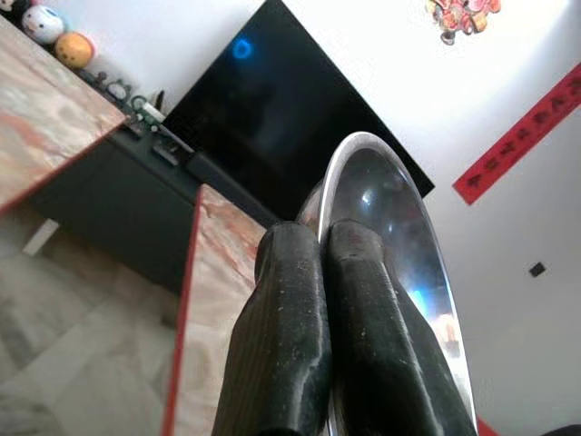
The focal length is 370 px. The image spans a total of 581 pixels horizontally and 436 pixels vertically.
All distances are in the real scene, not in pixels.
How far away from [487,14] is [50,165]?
168.2 cm

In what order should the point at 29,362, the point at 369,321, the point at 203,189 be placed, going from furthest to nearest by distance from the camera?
1. the point at 29,362
2. the point at 203,189
3. the point at 369,321

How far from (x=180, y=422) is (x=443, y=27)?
64.81 inches

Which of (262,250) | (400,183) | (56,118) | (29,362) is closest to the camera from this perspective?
(262,250)

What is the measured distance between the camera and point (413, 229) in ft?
0.74

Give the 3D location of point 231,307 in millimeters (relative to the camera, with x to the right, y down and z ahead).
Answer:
(-78, 112, 457)

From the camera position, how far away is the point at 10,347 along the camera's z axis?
36.57 inches

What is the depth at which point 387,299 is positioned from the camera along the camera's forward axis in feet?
0.21

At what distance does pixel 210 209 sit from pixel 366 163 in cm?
52.4

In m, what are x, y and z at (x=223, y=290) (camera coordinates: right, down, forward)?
(-0.091, 0.094, 0.476)

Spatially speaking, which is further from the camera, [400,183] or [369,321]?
[400,183]

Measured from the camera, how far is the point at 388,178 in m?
0.20

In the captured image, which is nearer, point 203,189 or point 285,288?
point 285,288

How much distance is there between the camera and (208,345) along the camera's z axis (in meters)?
0.37

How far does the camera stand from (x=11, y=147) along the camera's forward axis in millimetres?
370

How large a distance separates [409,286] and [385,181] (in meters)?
0.07

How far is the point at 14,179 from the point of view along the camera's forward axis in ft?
1.11

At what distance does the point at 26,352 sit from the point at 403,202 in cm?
111.7

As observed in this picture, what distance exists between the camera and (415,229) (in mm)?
227

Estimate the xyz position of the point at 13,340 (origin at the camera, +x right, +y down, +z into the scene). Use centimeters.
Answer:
(-73.1, 31.8, 94.9)

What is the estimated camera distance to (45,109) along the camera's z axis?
0.49m

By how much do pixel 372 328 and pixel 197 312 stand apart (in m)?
0.37

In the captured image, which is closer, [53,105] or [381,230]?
[381,230]
